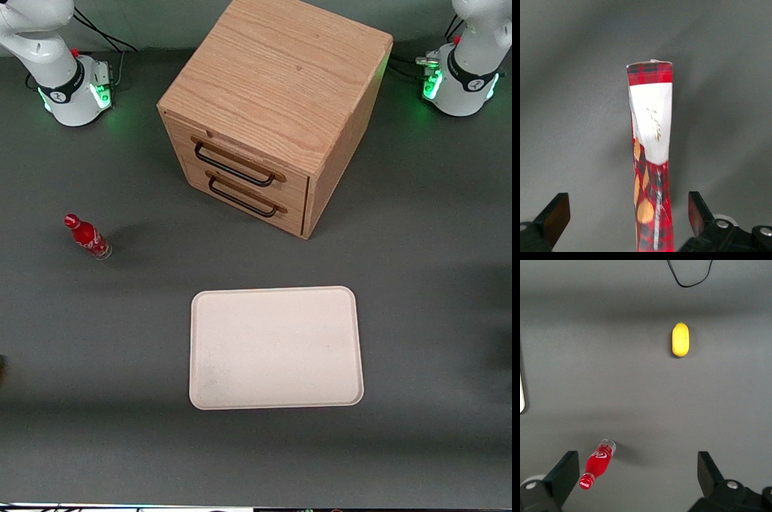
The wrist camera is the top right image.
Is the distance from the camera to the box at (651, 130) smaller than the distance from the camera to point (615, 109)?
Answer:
Yes.
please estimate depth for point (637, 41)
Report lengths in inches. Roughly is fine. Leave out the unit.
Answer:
11
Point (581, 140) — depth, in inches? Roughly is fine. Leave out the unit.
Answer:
12
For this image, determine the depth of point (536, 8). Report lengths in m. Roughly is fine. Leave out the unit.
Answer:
0.26
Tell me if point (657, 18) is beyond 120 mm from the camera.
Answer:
Yes.
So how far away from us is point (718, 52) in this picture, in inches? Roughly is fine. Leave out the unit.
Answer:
11
